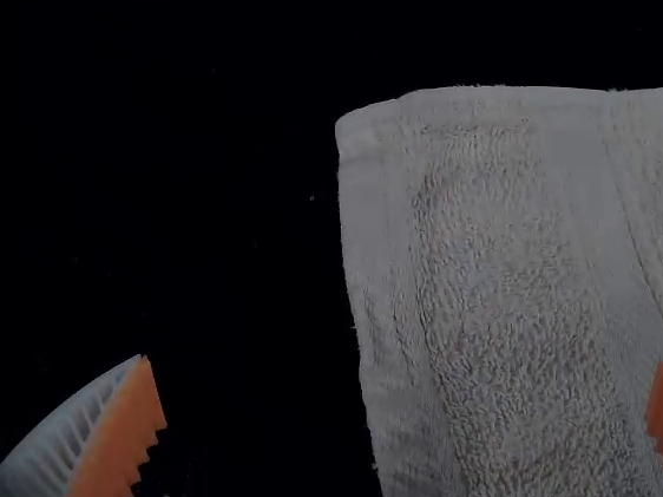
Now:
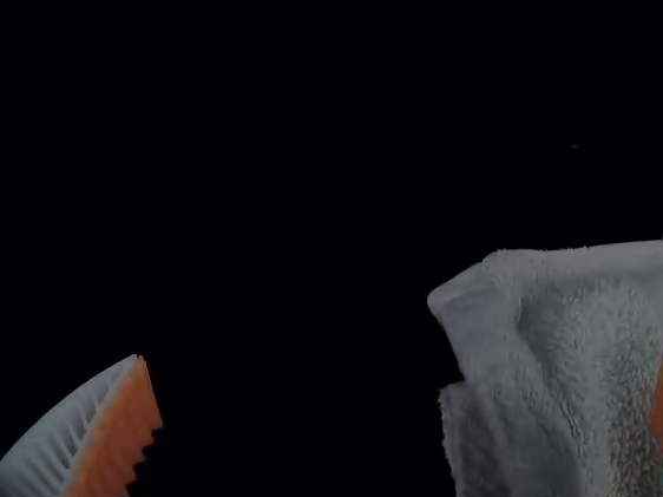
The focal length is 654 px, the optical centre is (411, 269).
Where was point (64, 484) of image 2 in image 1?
on the gripper
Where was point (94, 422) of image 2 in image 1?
on the gripper
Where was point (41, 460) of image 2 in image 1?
on the gripper
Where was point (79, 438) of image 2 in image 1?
on the gripper
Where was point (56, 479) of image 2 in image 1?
on the gripper
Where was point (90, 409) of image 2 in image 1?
on the gripper
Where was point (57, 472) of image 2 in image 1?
on the gripper
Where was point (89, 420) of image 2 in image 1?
on the gripper
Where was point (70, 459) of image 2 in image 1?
on the gripper
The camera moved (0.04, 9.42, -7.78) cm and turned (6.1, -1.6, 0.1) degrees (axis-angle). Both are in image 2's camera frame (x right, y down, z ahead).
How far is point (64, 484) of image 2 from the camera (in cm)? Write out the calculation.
Match in image 1: it moves with the camera, so can't triangulate
Depth ≈ 8.1 cm
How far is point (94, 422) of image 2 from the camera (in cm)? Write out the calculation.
Match in image 1: it moves with the camera, so can't triangulate
Depth ≈ 9.3 cm
